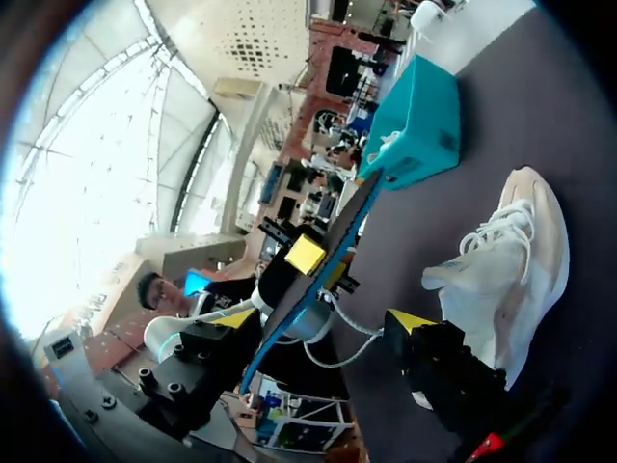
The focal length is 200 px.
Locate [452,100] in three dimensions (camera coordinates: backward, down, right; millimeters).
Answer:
(-332, -330, 314)

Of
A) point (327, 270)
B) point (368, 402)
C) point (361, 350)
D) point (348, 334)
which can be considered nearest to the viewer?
point (327, 270)

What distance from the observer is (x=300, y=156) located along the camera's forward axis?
6457mm

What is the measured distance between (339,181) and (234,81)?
6.436 m

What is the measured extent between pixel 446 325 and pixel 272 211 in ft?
22.878

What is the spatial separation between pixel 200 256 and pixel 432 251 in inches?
305.68

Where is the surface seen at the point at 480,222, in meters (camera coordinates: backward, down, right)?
(-0.259, -0.024, 0.258)

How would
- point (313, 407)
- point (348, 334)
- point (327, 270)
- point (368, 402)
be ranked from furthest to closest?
point (313, 407), point (348, 334), point (368, 402), point (327, 270)

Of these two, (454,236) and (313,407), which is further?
(313,407)

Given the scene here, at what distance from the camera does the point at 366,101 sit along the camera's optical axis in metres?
4.604

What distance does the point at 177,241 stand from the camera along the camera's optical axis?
6.120m

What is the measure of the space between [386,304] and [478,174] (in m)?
0.384

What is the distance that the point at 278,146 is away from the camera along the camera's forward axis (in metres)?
7.034

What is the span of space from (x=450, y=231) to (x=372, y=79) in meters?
6.880

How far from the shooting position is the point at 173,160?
18.742 feet

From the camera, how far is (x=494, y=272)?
10.4 cm

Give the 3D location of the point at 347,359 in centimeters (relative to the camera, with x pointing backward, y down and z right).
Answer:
(-58.0, 40.3, 8.1)

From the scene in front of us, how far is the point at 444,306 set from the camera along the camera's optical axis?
17.4 cm

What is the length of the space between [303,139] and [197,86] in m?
5.074

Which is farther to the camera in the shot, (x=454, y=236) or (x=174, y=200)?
(x=174, y=200)

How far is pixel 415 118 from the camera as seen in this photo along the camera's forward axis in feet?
1.064

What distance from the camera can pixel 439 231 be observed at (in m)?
0.372

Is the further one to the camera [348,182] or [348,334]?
[348,182]
